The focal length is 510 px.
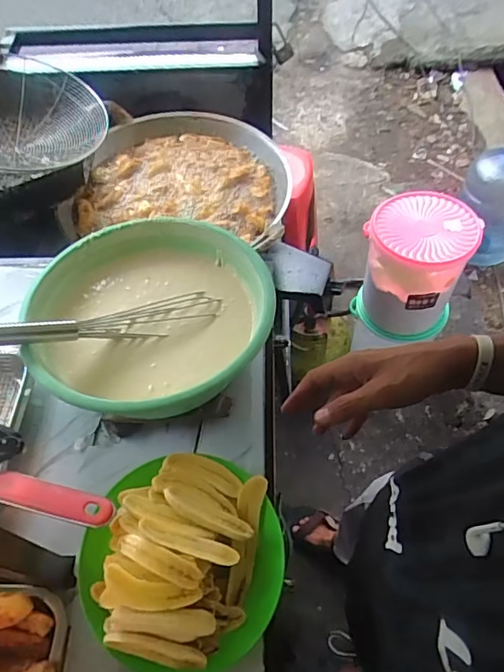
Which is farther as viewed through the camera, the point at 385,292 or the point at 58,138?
the point at 385,292

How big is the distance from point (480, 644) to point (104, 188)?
36.28 inches

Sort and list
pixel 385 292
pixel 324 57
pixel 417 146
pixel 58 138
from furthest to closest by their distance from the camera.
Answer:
pixel 324 57
pixel 417 146
pixel 385 292
pixel 58 138

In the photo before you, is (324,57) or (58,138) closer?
(58,138)

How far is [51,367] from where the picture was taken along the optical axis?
0.61m

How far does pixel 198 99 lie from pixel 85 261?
59.1cm

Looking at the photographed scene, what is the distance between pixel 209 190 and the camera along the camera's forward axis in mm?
953

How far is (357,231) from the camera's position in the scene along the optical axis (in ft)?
6.44

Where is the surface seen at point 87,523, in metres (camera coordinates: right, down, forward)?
(-0.163, 0.185, 0.496)

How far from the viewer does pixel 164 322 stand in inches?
25.31

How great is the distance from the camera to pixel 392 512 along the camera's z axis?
1.750 feet

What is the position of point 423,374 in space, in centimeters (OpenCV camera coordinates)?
(14.7, 3.3, 44.1)

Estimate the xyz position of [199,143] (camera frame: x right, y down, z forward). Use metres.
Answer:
(-0.105, -0.385, 1.038)

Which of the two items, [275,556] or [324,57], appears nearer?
[275,556]

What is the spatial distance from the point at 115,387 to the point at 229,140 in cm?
64.4

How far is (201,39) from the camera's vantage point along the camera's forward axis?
115.6cm

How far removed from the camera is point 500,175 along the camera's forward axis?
1693 mm

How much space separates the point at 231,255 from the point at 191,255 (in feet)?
0.25

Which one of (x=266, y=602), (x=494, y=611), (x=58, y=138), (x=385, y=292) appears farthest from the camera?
(x=385, y=292)

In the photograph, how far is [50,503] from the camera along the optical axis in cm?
51.6

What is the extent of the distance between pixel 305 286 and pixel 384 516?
0.56 m

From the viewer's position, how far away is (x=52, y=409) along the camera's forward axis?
2.150 feet

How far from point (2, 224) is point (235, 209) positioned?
0.40m
